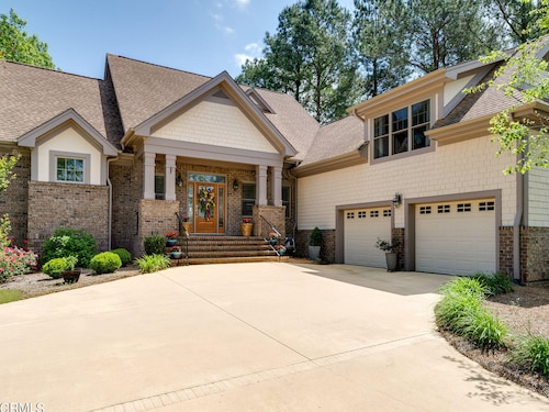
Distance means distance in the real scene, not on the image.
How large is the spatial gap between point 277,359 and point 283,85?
2923 centimetres

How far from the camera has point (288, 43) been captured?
3031 cm

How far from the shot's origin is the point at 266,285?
910 cm

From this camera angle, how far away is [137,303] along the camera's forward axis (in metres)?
7.34

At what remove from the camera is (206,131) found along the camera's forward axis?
14738 millimetres

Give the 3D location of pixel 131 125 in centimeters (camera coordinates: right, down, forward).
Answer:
(-544, -307, 1451)

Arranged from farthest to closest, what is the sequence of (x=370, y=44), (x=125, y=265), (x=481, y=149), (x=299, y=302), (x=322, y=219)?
1. (x=370, y=44)
2. (x=322, y=219)
3. (x=125, y=265)
4. (x=481, y=149)
5. (x=299, y=302)

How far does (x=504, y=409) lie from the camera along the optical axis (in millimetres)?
3240

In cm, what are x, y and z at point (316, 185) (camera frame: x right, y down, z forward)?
(189, -93, 1635)

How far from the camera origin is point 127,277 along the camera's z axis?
34.9 feet

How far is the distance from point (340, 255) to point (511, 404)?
454 inches

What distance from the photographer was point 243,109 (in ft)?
50.3

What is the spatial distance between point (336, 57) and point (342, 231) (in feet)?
64.0

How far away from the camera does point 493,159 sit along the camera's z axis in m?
9.28

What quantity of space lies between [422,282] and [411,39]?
20634 millimetres

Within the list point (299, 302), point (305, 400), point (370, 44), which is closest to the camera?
point (305, 400)

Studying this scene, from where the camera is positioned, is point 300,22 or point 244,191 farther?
point 300,22

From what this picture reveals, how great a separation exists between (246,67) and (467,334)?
31677 mm

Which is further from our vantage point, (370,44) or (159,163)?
(370,44)

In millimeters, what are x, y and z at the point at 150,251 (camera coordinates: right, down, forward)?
(-4117, 1495, 12853)

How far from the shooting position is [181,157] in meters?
15.2

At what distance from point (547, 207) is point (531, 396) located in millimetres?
7503

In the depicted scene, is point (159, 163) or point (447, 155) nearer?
point (447, 155)
